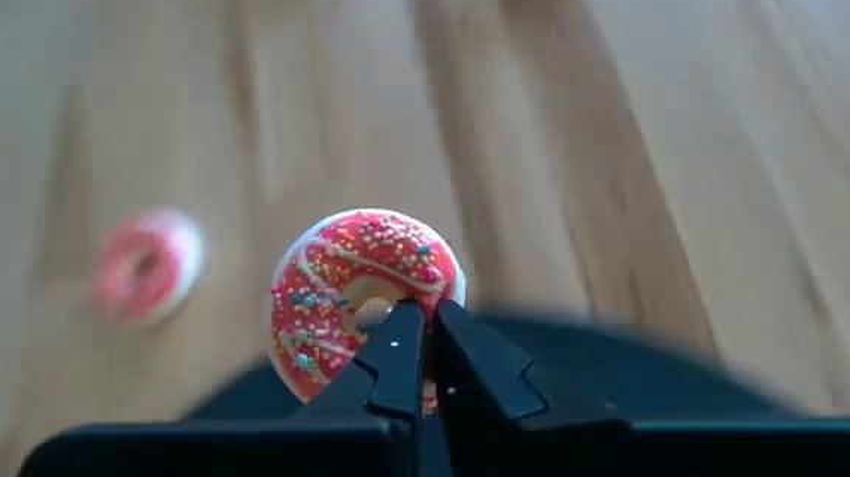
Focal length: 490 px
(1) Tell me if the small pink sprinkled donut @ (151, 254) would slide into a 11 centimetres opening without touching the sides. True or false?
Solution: True
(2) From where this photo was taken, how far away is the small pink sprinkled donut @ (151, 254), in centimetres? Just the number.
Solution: 21.2
